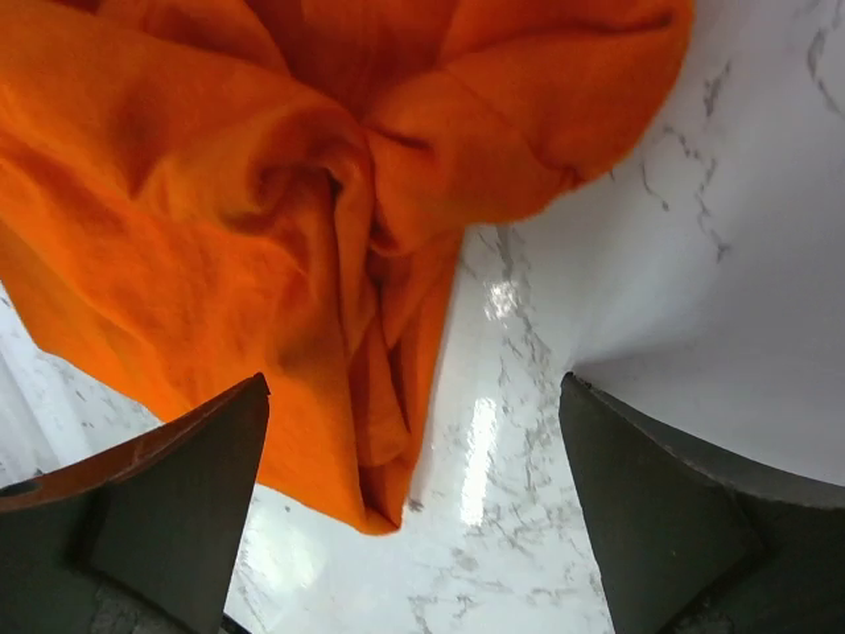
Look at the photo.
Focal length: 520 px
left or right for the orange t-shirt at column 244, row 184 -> Left
